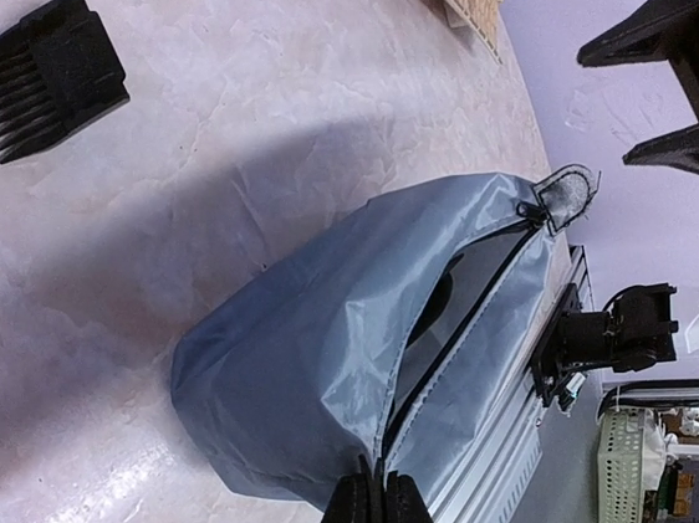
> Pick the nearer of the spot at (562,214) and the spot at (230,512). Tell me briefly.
The spot at (230,512), it seems.
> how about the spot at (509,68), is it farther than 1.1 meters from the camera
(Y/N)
N
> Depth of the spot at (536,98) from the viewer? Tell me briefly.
The depth is 0.597 meters.
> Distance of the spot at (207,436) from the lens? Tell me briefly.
It's 0.144 meters away.
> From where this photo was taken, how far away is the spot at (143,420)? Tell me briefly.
Close to 0.147 meters.
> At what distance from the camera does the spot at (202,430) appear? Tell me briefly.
I'd say 0.146 meters.
